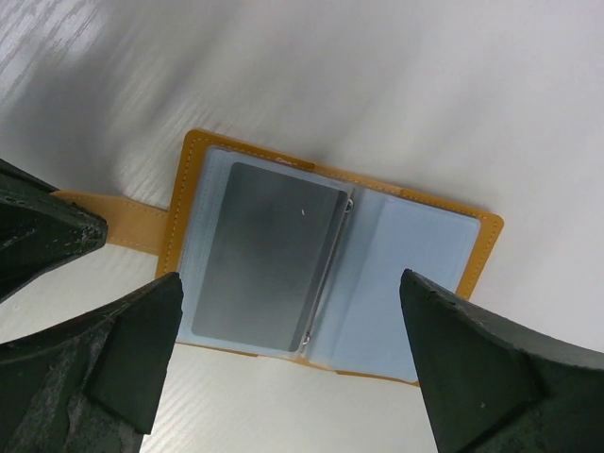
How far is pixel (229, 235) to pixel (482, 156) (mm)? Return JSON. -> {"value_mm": 129}
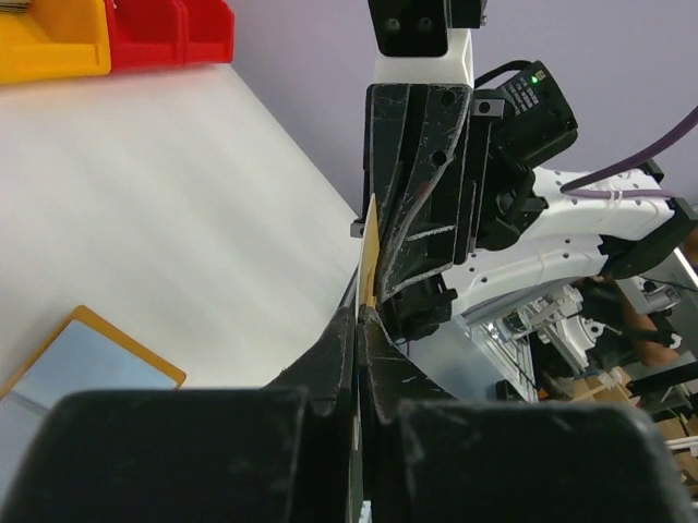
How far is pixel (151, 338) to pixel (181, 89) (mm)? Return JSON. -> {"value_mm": 365}
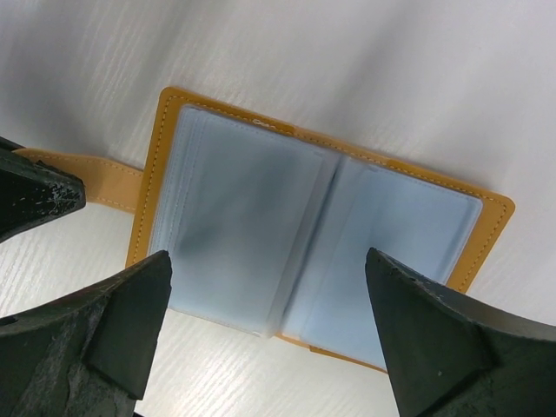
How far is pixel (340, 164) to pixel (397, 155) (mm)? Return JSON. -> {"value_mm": 28}
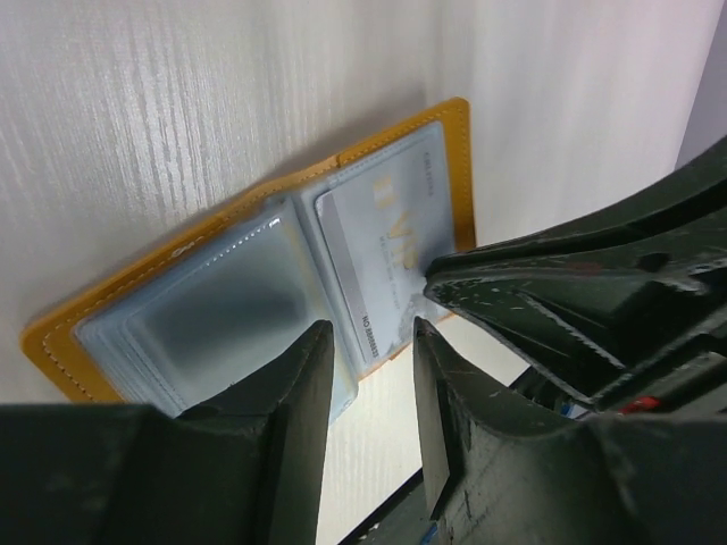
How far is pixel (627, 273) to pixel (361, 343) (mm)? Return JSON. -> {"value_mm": 100}
